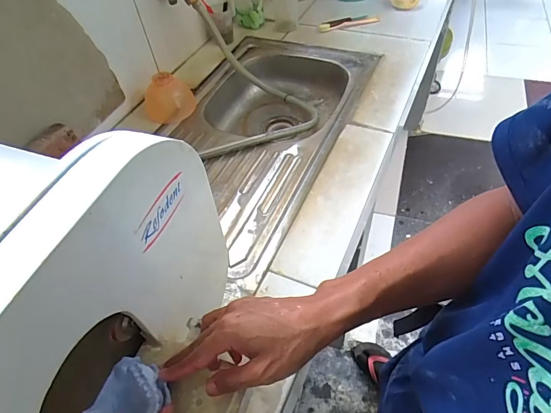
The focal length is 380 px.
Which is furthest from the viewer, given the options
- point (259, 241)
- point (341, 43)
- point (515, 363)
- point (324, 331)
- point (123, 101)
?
point (341, 43)

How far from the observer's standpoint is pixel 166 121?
93.5cm

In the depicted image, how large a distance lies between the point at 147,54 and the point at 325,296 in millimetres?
943

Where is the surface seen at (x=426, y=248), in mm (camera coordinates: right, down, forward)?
(147, 40, 369)

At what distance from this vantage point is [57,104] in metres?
0.751

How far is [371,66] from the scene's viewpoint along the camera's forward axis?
0.954 meters

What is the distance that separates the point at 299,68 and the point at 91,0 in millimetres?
542

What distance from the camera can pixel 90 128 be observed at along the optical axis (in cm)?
84.3

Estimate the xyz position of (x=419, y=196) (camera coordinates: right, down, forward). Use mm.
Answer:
(655, -44, 1719)

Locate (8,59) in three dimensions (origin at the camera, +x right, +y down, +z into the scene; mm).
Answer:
(-450, -248, 642)

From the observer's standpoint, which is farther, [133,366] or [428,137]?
[428,137]

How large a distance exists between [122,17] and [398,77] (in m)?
0.696

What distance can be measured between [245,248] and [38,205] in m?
0.432

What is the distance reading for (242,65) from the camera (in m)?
1.047

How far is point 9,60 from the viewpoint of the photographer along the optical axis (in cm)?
64.4

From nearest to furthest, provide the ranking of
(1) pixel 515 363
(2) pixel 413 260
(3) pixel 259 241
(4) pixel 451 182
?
(1) pixel 515 363 < (2) pixel 413 260 < (3) pixel 259 241 < (4) pixel 451 182

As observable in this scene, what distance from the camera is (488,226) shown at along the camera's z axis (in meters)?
0.363

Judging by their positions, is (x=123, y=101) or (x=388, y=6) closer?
(x=123, y=101)

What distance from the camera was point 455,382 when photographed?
29.7 cm

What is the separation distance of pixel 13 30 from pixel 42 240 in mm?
592

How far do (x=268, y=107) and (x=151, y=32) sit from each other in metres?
0.370

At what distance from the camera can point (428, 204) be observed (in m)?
1.692

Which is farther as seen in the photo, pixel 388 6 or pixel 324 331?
pixel 388 6
